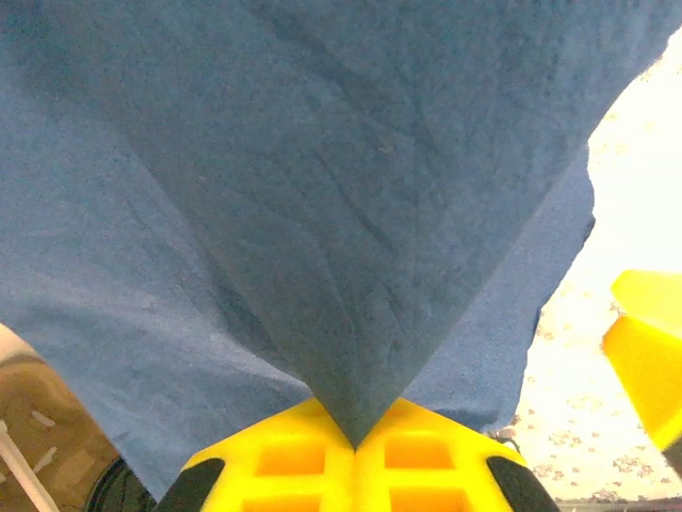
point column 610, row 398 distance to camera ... 55.3 cm
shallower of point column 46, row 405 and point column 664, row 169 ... point column 46, row 405
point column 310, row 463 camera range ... 7.2 cm
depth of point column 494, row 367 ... 11.9 cm
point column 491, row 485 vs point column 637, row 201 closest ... point column 491, row 485
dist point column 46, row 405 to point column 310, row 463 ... 38.8 cm
